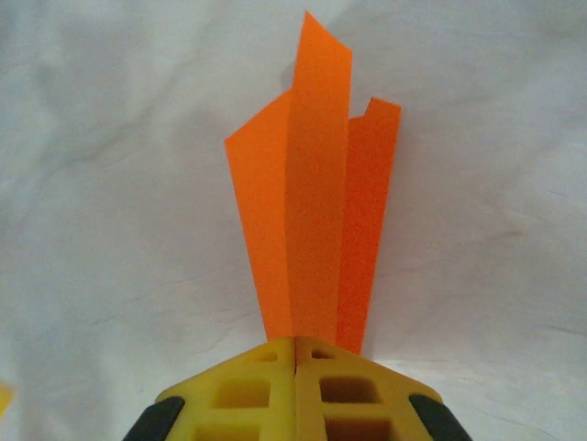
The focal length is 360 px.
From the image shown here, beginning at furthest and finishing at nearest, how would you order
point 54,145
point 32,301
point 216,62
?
point 32,301, point 54,145, point 216,62

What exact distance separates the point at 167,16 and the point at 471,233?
20.6cm

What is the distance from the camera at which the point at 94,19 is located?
9.11 inches

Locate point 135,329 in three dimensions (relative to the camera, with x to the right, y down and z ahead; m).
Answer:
(-0.112, 0.078, 0.260)

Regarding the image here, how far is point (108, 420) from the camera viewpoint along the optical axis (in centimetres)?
28.9

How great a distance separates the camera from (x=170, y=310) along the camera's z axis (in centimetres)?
24.5

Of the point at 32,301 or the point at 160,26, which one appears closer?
the point at 160,26

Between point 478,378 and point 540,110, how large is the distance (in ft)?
0.414

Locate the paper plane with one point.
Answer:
(316, 221)

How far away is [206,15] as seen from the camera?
200mm

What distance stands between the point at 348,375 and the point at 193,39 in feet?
0.663

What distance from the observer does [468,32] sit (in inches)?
6.08

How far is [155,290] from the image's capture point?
24.7cm

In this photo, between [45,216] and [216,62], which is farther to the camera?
[45,216]

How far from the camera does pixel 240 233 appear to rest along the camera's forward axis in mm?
214

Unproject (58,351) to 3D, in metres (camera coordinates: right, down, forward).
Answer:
(-0.194, 0.109, 0.300)

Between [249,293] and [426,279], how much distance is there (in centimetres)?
10.1

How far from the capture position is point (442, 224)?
170 millimetres
